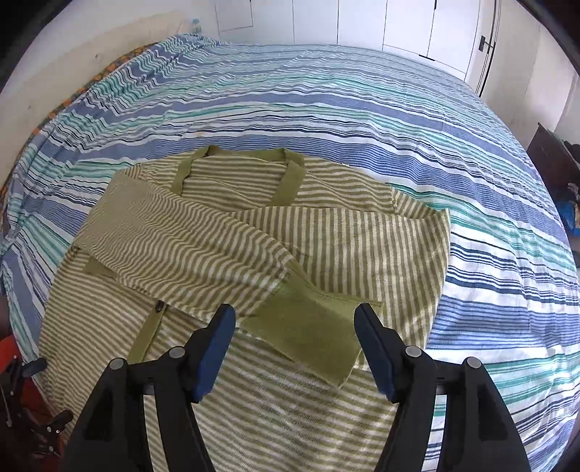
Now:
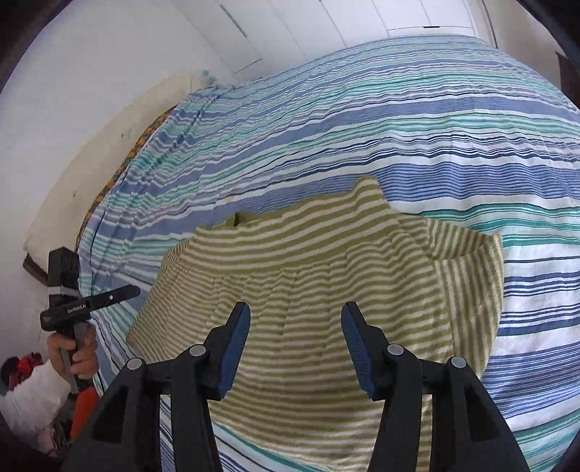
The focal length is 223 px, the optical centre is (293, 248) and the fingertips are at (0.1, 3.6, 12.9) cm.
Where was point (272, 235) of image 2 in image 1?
[245, 170]
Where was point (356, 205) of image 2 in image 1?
[333, 163]
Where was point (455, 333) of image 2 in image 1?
[413, 270]
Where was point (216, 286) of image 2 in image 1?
[174, 208]
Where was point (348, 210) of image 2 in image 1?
[326, 165]
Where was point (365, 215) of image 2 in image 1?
[340, 172]
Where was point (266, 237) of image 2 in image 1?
[238, 172]
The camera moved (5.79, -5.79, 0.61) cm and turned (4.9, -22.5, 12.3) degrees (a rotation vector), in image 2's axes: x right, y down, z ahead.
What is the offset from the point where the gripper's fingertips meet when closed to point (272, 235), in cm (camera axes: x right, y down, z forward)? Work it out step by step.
In image 1: (245, 170)
Lens distortion: small
Corrected for the turn = (245, 170) rotated by (-4.9, 22.5, -12.3) degrees = (320, 194)
Shift in x = 320 - 272 = 48 px
Pixels from centre = 320 - 293 = 27 px
Depth = (focal length * move right - pixels from centre * move ahead) / shift = (223 * 5.79 - 27 * 0.61) / 48 = (1291.17 - 16.47) / 48 = 1274.7 / 48 = 26.6 cm
Right of the camera = (x - centre x) * depth / focal length = (272 - 293) * 26.6 / 223 = -2.5 cm
Down from the camera = (y - centre y) * depth / focal length = (235 - 248) * 26.6 / 223 = -1.6 cm
Offset = (right, down, depth) - fingertips = (-2.5, -1.6, 26.6) - (0.1, 3.6, 12.9) = (-2.6, -5.2, 13.7) cm
Between the fingers? no
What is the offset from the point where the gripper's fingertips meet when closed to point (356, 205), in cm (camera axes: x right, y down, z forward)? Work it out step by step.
In image 1: (333, 163)
Lens distortion: small
Corrected for the turn = (333, 163) rotated by (-4.9, 22.5, -12.3) degrees = (411, 156)
Shift in x = 411 - 356 = 55 px
Pixels from centre = 411 - 293 = 118 px
Depth = (focal length * move right - pixels from centre * move ahead) / shift = (223 * 5.79 - 118 * 0.61) / 55 = (1291.17 - 71.98) / 55 = 1219.19 / 55 = 22.2 cm
Right of the camera: about 6.6 cm
Down from the camera: about -4.5 cm
Offset = (right, down, depth) - fingertips = (6.6, -4.5, 22.2) - (0.1, 3.6, 12.9) = (6.5, -8.1, 9.3) cm
Between the fingers? no
